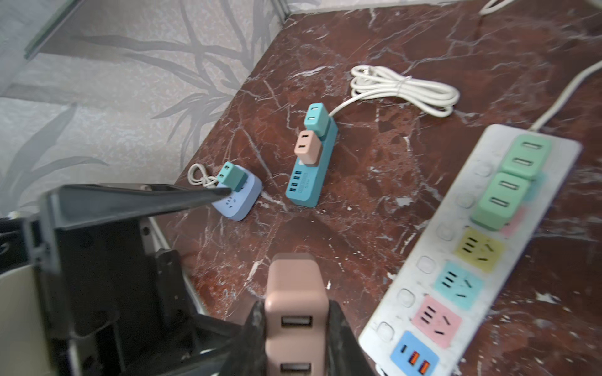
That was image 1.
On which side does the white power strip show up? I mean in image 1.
right
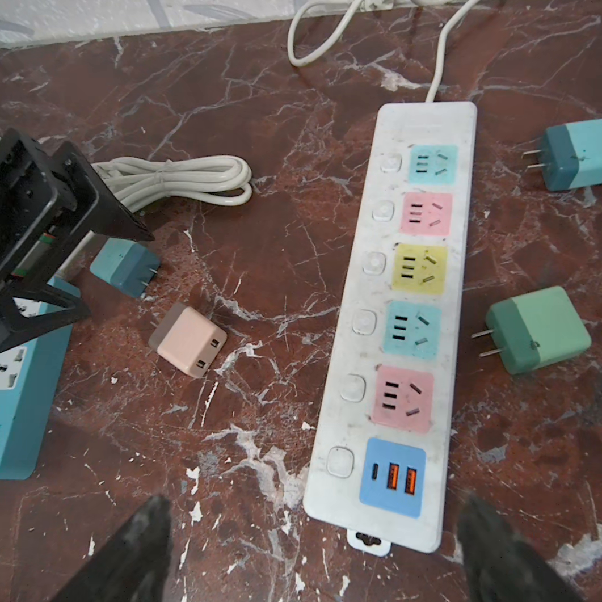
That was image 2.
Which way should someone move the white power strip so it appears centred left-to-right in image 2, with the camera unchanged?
left
